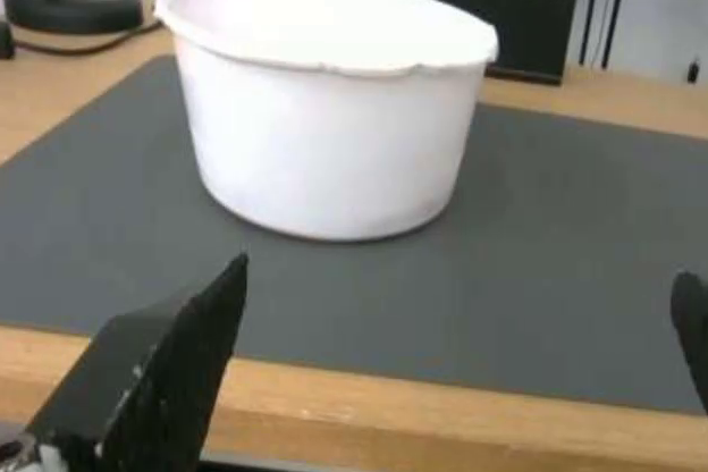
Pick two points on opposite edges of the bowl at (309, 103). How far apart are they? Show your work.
True size ≈ 19.0 cm
Edge pixels: (185, 107), (478, 98)
Size in the image = √((478 − 185)² + (107 − 98)²) = 293 px
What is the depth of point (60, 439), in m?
0.077
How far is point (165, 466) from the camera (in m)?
0.093
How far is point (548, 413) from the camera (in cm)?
27.8
